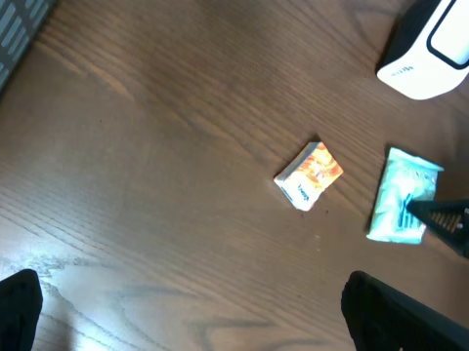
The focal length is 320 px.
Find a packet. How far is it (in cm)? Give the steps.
Position in the image: (409, 175)
Edge pixels: (393, 241), (417, 157)
Apparent span = √((417 - 393)² + (241 - 157)²) = 87 px
Actual span ≈ 12.7 cm
Depth = focal length × actual span / apparent span = 320 × 12.7 / 87 = 46.7 cm
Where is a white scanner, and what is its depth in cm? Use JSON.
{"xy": [445, 30], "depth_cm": 37.4}
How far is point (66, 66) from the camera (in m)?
0.348
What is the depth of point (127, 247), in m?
0.368
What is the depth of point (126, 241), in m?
0.367
